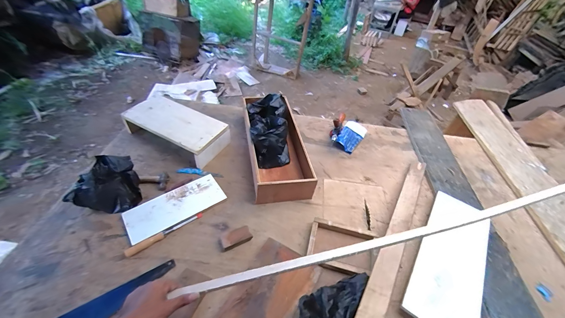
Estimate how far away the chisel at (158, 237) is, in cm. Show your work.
Endpoints: (124, 255), (201, 213)
True size: about 28.6 cm
Apparent size = sqrt((201 - 124)^2 + (255 - 213)^2) = 88 px
Focal length: about 240 px
Depth = focal length * true size / apparent size = 240 * 28.6 / 88 = 78.0 cm
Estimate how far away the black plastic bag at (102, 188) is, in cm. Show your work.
Endpoints: (62, 198), (142, 197)
True size: about 26.4 cm
Apparent size = sqrt((142 - 62)^2 + (198 - 197)^2) = 80 px
Depth = focal length * true size / apparent size = 240 * 26.4 / 80 = 79.2 cm
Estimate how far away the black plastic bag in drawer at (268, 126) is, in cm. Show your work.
Endpoints: (265, 96), (275, 168)
True size: about 31.3 cm
Apparent size = sqrt((275 - 265)^2 + (168 - 96)^2) = 73 px
Depth = focal length * true size / apparent size = 240 * 31.3 / 73 = 102.9 cm
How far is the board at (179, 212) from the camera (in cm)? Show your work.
Endpoints: (125, 230), (220, 186)
True size: about 36.9 cm
Apparent size = sqrt((220 - 125)^2 + (230 - 186)^2) = 105 px
Depth = focal length * true size / apparent size = 240 * 36.9 / 105 = 84.3 cm
